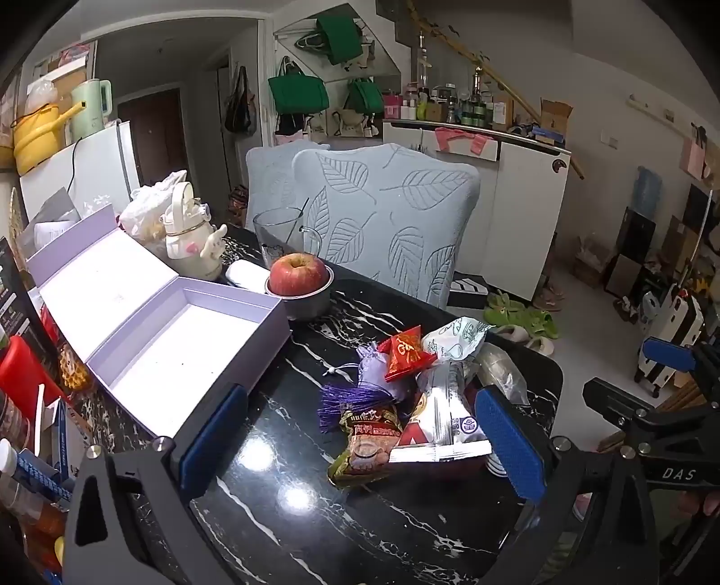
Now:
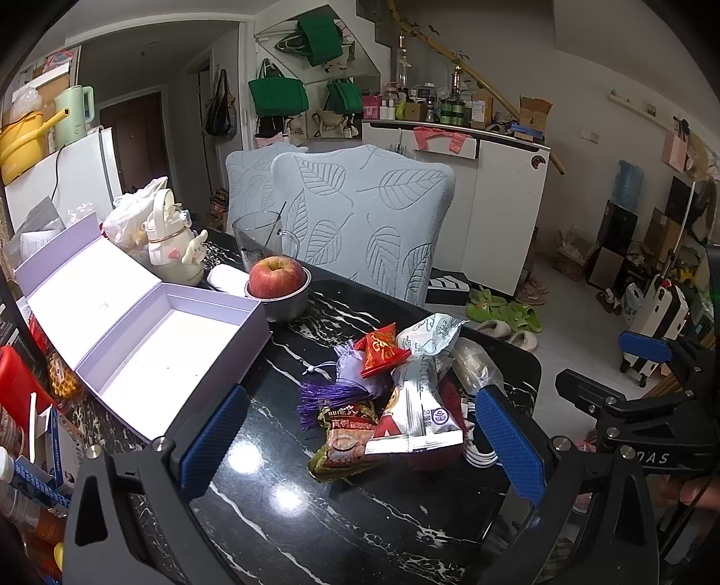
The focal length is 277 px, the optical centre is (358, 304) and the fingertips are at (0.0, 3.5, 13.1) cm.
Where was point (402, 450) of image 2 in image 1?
[429, 459]
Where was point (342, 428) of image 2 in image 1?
[364, 434]
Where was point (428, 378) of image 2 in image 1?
[457, 384]
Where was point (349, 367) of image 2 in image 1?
[373, 370]
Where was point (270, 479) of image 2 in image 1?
[285, 483]
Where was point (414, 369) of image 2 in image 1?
[442, 375]
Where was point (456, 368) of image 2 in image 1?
[481, 375]
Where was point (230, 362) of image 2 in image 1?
[248, 360]
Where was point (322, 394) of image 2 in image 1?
[344, 397]
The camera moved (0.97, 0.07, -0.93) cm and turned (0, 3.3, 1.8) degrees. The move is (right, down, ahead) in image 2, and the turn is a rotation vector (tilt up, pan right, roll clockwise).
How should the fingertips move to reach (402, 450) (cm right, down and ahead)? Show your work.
Same point in image 1: (429, 459)
Lens distortion: too large to triangulate
Depth by eye ≈ 16.6 cm
Right of the camera ≈ 3.0 cm
Down from the camera ≈ 9.8 cm
Offset = (right, down, depth) - fingertips = (3.0, 9.8, 16.6) - (0.0, 3.5, 13.1) = (3.0, 6.3, 3.5) cm
Is that point where the fingertips would close? no
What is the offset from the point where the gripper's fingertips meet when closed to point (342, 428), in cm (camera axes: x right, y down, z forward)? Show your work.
Same point in image 1: (364, 434)
Lens distortion: too large to triangulate
Depth by eye ≈ 20.5 cm
Right of the camera ≈ -1.3 cm
Down from the camera ≈ 9.9 cm
Offset = (right, down, depth) - fingertips = (-1.3, 9.9, 20.5) - (0.0, 3.5, 13.1) = (-1.3, 6.4, 7.4) cm
Is that point where the fingertips would close? no
